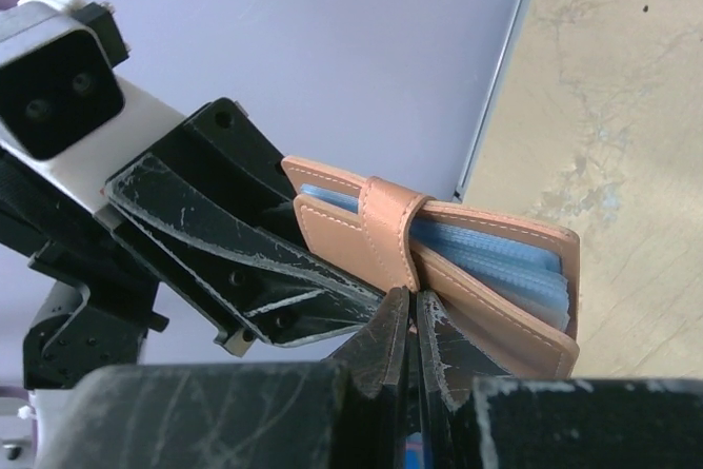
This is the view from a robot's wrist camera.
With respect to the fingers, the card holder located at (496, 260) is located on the right.
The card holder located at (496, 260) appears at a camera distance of 13 cm.
